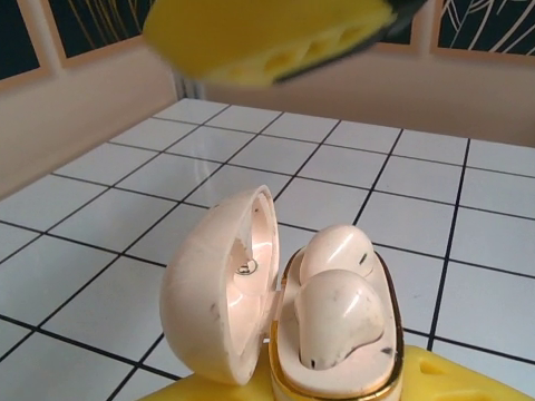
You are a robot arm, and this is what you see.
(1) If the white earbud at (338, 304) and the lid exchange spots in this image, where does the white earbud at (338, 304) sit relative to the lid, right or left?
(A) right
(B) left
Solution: B
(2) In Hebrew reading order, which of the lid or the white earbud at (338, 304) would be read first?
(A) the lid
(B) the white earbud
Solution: B
